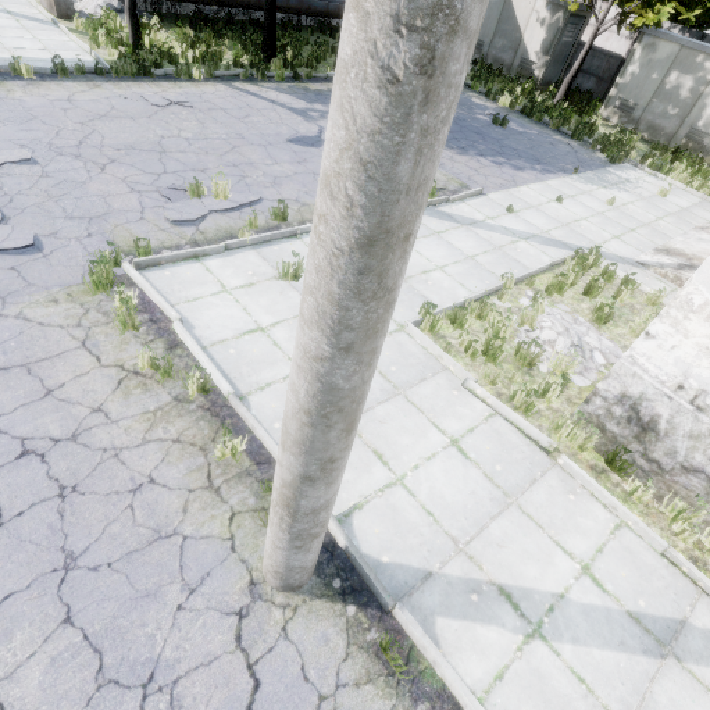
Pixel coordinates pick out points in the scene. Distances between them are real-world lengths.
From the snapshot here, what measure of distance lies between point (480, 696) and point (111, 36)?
1868cm

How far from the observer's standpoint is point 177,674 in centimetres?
340

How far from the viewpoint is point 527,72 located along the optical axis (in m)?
23.7

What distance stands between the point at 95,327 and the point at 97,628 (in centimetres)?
381

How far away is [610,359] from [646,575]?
395cm

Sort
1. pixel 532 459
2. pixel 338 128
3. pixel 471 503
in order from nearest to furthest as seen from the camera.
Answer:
pixel 338 128 < pixel 471 503 < pixel 532 459

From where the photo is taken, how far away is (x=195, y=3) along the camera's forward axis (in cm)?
1831

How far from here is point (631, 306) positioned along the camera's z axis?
9.29 meters

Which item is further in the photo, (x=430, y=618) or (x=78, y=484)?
(x=78, y=484)

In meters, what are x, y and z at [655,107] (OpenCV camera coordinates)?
(13.06, -10.67, 20.15)

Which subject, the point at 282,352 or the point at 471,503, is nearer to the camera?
the point at 471,503

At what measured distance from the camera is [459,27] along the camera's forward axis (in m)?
1.25

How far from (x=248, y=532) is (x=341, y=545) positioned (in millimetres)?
943

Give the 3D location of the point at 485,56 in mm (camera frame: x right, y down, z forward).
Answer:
(7022, -15955, 25120)

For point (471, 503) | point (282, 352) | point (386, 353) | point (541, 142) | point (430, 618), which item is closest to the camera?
point (430, 618)

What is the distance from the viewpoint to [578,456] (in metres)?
5.96

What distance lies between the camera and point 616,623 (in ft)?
14.4

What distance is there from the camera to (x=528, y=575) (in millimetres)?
4569

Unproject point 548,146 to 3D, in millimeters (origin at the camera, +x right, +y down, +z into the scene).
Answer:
(6991, -7473, 16671)

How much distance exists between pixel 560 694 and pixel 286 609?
2588mm

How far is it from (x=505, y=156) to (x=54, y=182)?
12604mm

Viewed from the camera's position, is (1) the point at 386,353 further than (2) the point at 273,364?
Yes

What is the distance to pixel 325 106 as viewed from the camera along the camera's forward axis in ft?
48.6
